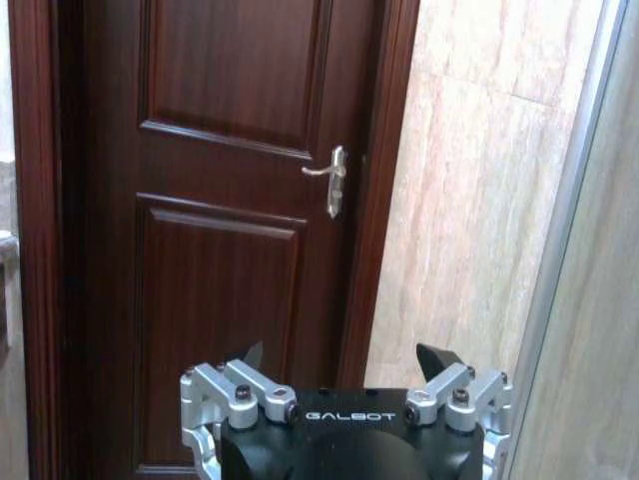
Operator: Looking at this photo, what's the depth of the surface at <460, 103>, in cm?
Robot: 84.7 cm
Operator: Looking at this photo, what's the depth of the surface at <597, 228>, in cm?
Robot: 93.0 cm
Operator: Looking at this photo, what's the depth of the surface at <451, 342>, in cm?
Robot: 94.2 cm
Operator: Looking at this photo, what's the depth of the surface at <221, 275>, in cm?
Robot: 92.0 cm
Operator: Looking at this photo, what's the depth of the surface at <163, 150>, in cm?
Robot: 84.4 cm
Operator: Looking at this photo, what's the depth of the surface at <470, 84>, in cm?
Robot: 84.3 cm
